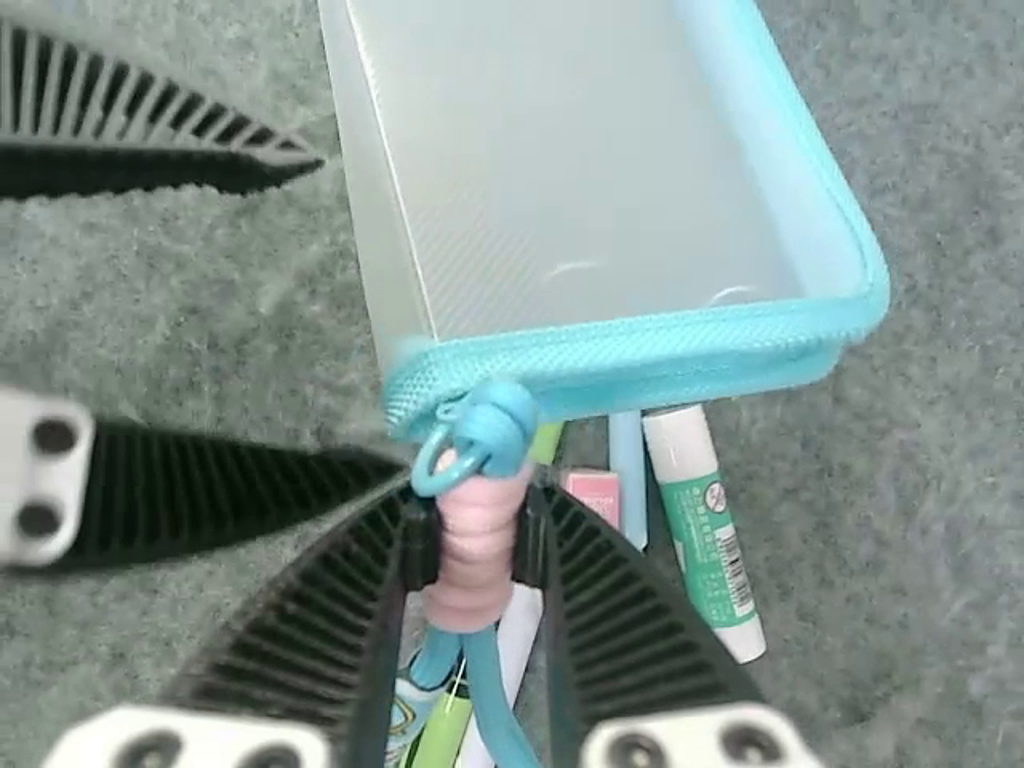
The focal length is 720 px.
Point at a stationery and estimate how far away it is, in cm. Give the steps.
Location: (704, 512)
Edge pixels: (676, 545), (734, 529)
Size in pixels = sqrt((734 - 676)^2 + (545 - 529)^2) = 60 px
Actual size: about 1.9 cm
Depth = focal length * actual size / size in pixels = 720 * 1.9 / 60 = 22.8 cm
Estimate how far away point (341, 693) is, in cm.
8.4
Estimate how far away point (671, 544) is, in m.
0.24
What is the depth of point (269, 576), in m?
0.22
